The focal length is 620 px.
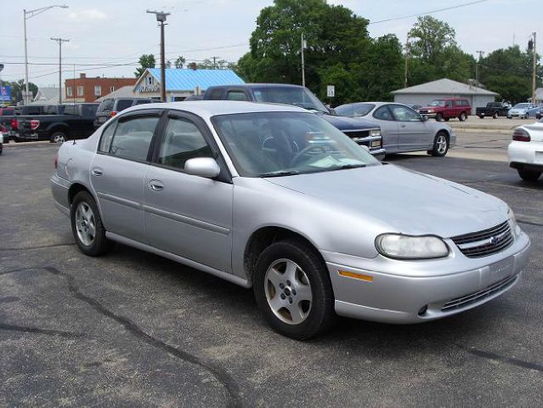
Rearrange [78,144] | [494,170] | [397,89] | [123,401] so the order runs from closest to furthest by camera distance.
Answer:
[123,401] < [78,144] < [494,170] < [397,89]

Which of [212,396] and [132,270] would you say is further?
[132,270]

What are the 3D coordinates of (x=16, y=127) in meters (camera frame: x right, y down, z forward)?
(-9.72, -2.93, 23.67)

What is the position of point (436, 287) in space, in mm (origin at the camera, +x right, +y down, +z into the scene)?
(935, 475, 3521)

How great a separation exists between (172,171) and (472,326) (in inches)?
99.0

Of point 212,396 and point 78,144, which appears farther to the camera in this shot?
point 78,144

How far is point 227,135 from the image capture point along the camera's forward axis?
473cm

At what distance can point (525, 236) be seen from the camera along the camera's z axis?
14.5 feet

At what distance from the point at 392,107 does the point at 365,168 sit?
10.8 meters

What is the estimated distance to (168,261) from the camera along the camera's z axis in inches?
235

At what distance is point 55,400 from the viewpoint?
326 centimetres

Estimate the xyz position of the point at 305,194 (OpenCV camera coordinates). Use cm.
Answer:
(22, -6, 402)

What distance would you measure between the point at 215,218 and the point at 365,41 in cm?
7898

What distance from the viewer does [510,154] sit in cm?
1041

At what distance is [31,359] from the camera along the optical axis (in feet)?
12.3

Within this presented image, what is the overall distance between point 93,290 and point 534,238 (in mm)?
4548

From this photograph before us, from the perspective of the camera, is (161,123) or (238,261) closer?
(238,261)

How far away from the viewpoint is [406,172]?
195 inches

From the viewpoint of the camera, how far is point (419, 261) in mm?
3553

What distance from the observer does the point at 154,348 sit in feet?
12.8

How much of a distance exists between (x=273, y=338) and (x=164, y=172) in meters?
1.72

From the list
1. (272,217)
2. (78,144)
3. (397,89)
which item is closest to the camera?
(272,217)

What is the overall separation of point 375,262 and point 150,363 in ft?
4.78
